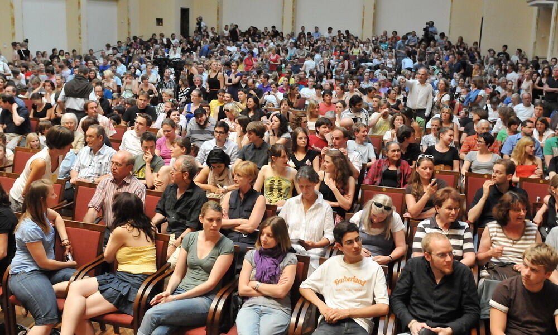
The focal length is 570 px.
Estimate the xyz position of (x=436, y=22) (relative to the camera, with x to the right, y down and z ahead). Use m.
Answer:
(5.56, -5.13, 20.11)

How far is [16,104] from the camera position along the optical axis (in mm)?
7004

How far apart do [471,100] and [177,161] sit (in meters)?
6.27

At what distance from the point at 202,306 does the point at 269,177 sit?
1.52m

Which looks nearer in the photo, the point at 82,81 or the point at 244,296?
the point at 244,296

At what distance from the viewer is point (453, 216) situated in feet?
11.5

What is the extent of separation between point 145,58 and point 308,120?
34.5 ft

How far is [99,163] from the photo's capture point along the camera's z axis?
5.12 metres

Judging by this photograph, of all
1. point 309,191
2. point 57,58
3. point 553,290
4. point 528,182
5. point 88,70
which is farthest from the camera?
point 57,58

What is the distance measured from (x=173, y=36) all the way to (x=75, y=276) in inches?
693

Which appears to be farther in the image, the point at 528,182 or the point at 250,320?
the point at 528,182

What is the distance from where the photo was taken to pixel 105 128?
652 centimetres

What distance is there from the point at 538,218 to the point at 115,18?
18.3 meters

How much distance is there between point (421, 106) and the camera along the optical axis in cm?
785

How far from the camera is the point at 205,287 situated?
337cm

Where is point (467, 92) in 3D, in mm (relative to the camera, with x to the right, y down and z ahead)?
(3337, -1316, 10070)

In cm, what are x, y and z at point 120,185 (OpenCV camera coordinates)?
(-118, 13, 425)

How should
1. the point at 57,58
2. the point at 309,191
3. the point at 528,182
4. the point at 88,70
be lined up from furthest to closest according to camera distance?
the point at 57,58
the point at 88,70
the point at 528,182
the point at 309,191

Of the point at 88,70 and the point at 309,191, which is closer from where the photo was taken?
the point at 309,191

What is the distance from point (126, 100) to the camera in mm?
7898

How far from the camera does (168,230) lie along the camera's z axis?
4.10 m

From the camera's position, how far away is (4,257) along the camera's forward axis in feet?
11.9

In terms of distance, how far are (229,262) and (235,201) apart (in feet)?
2.47
